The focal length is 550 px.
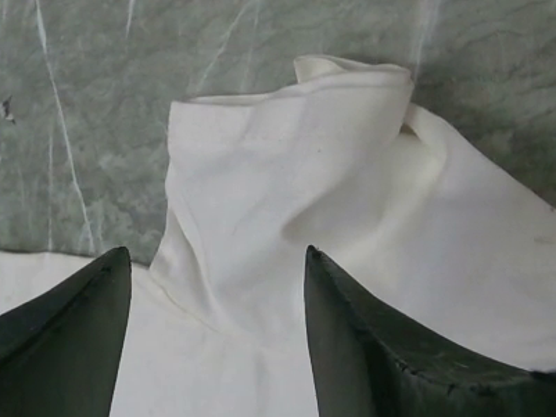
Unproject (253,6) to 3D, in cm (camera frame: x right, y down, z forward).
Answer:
(-1.1, -8.9, 23.7)

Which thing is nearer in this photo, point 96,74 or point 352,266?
point 352,266

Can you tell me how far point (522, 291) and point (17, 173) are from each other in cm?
28.5

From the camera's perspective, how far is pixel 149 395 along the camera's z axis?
11.85 inches

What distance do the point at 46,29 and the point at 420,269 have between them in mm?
241

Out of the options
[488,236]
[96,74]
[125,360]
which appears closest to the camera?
[488,236]

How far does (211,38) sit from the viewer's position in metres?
0.249

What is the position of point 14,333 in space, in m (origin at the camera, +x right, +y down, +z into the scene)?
(-0.043, 0.020, 0.085)

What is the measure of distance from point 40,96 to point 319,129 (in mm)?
194

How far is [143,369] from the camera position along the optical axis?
300 mm

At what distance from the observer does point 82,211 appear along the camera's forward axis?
305 millimetres

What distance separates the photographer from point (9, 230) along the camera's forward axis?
339 millimetres

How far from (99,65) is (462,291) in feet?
0.690

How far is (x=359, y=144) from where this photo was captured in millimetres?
191

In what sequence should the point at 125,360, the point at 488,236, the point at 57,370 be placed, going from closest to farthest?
the point at 57,370 → the point at 488,236 → the point at 125,360

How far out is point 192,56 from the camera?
0.838ft

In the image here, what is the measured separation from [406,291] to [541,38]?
0.330 ft

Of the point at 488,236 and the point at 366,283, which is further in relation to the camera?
the point at 366,283

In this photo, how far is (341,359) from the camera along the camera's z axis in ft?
0.312

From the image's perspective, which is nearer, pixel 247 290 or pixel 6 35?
pixel 247 290

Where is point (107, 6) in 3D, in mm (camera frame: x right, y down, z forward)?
(-89, -106, 275)

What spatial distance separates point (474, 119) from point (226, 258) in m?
0.112

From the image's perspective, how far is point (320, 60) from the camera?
20.5 centimetres
